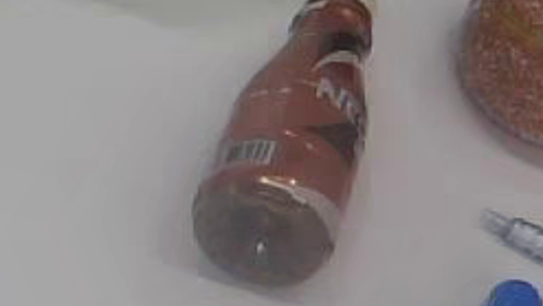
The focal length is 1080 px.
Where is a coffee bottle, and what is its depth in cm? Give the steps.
Location: (286, 141)
Edge pixels: (228, 117), (360, 158)
Apparent size = sqrt((360 - 228)^2 + (158 - 117)^2) = 138 px
Real size: about 5.5 cm
Distance = focal length * real size / apparent size = 1080 * 5.5 / 138 = 43.0 cm
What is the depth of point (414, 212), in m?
0.469
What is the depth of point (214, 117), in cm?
49.7
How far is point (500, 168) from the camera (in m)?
0.489
